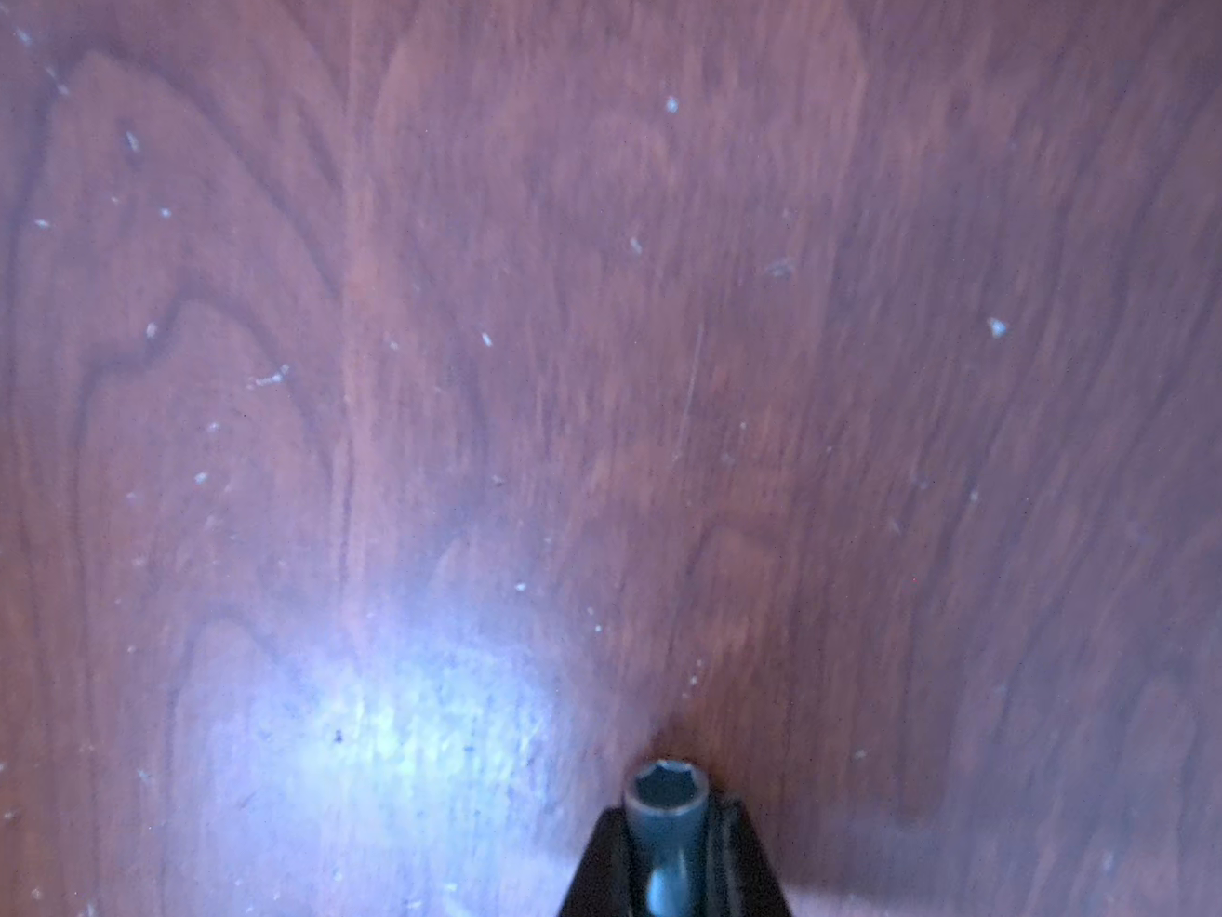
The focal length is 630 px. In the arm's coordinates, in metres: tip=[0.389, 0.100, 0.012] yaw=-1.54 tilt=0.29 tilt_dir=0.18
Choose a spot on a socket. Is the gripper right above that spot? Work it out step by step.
Socket: at (665, 870)
Where the gripper would land: (688, 848)
Error right in the image ≈ -0.003 m
Error up in the image ≈ 0.005 m (measured in the arm's xy plane; from this camera angle, the point appears below the landing spot)
Image right, in the arm's axes = (cos(yaw), sin(yaw)) = (cos(-1.54), sin(-1.54)) = (0.031, -1.000)
Image up, in the arm's axes = (-sin(yaw), cos(yaw)) = (1.000, 0.031)
Move = error right × image right + error up × image up = -0.003 × (0.031, -1.000) + 0.005 × (1.000, 0.031) = (0.005, 0.003) m
New position = tip + move = (0.389, 0.100) + (0.005, 0.003) = (0.394, 0.103) m
Distance to move = √(0.005² + 0.003²) = 0.006 m
Lined up (within 0.02 m)? 0.006 < 0.02, so yes
